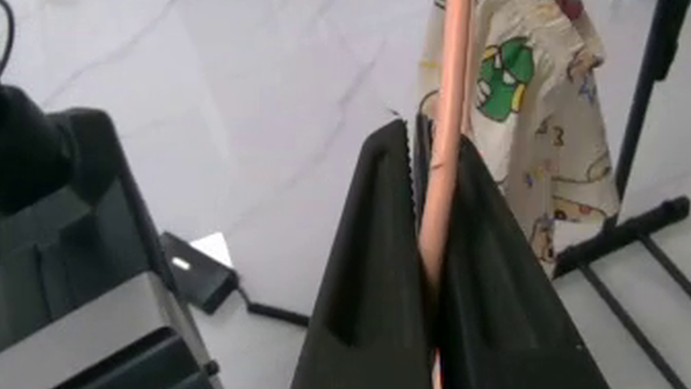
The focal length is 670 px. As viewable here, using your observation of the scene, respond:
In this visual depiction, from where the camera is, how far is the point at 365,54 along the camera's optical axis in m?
1.756

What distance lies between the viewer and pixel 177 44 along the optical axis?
1.903m

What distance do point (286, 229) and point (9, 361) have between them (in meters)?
0.992

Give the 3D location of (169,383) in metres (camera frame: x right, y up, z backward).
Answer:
(-0.119, -0.128, -0.458)

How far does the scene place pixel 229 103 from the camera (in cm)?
171.9

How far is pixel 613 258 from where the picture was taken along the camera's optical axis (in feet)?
4.263

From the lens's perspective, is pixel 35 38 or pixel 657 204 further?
pixel 35 38

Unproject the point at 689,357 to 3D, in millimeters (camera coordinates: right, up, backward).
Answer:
(607, -285, -1161)

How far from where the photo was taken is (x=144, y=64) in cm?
187.5

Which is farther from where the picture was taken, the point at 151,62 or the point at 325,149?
the point at 151,62

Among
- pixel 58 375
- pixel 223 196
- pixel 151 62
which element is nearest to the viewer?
pixel 58 375

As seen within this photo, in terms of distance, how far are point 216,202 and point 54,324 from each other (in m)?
1.056

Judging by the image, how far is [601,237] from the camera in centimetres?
128.3

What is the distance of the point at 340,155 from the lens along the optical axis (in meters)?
1.555

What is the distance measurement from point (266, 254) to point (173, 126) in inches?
19.49

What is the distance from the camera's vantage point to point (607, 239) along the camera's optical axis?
128.5 centimetres

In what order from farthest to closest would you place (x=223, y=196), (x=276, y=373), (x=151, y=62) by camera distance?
(x=151, y=62)
(x=223, y=196)
(x=276, y=373)

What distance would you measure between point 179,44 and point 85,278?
1.518 m

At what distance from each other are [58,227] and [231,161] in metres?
1.075

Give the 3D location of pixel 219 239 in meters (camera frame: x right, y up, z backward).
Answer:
(-0.274, -0.097, -1.459)

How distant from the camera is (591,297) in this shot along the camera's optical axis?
1.256 meters

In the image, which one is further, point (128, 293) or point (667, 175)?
point (667, 175)
